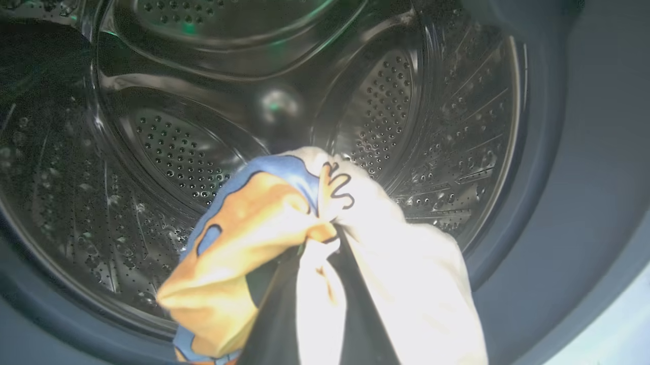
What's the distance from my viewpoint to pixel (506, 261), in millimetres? 141
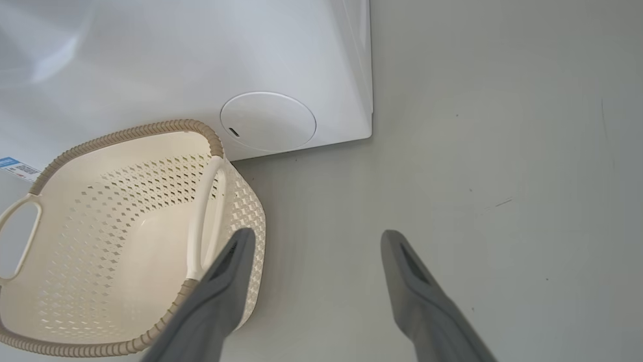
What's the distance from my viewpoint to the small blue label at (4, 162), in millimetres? 436
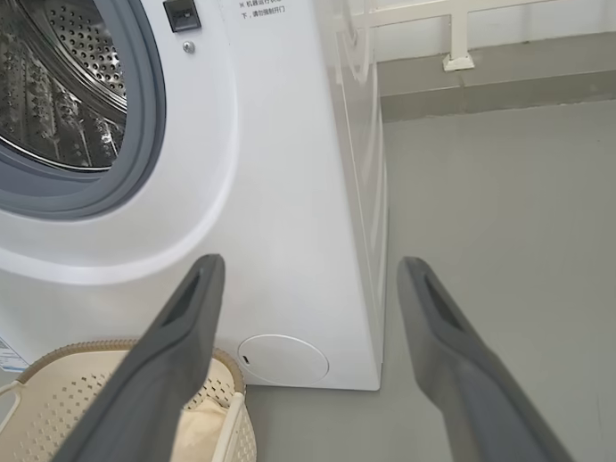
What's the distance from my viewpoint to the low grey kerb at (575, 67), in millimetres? 915
